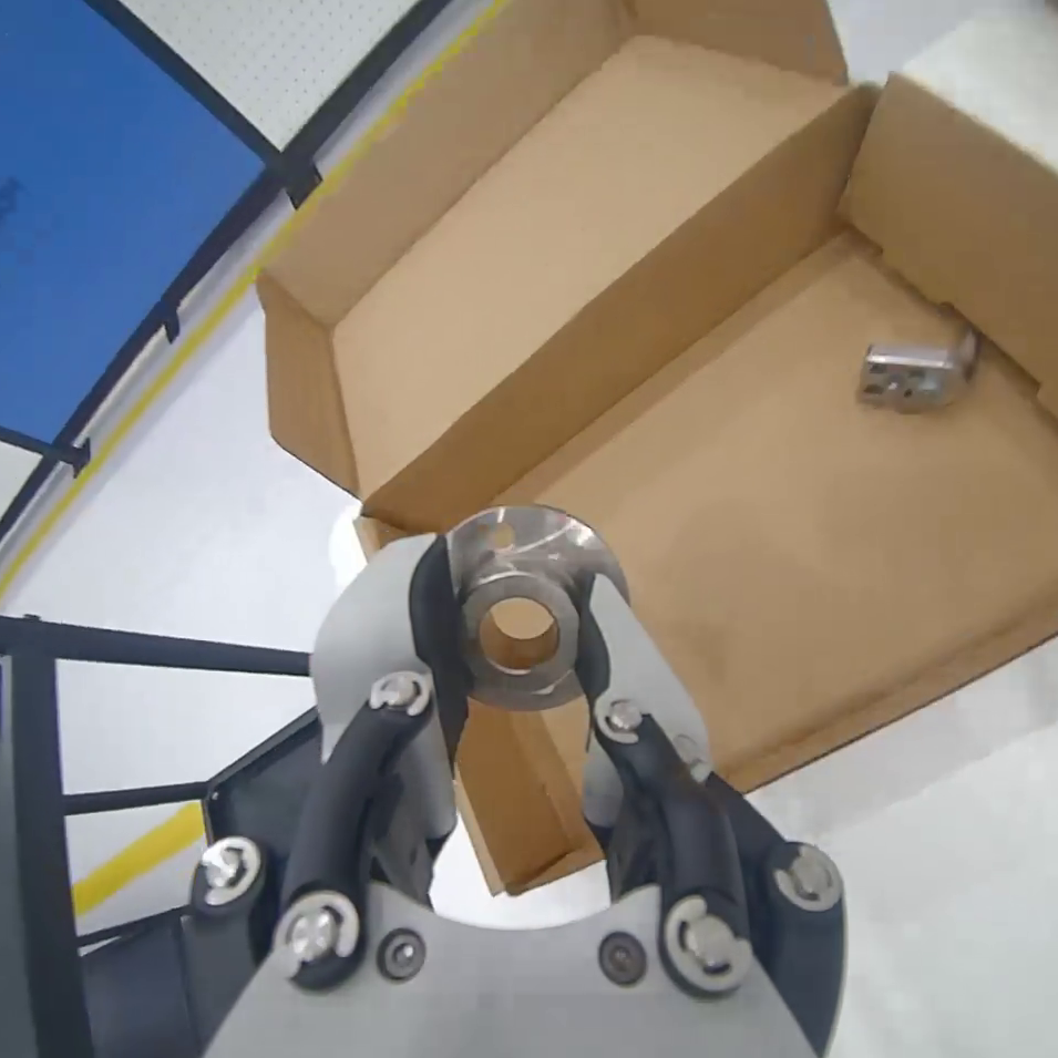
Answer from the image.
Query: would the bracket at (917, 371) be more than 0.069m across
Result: Nope.
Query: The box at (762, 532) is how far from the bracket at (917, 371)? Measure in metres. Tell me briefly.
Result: 0.093m or so.
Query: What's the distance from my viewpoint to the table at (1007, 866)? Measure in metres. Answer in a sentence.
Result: The camera is 0.181m from the table at (1007, 866).
